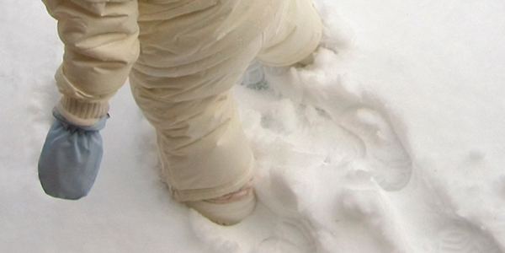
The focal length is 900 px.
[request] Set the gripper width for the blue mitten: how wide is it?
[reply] ~0.09m
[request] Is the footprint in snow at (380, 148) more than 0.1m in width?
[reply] nope
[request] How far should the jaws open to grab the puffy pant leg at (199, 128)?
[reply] ~0.12m
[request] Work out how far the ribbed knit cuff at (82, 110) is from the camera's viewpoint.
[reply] ~1.08m
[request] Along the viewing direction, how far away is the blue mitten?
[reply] ~1.12m
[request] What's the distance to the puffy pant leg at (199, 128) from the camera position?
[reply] ~1.31m
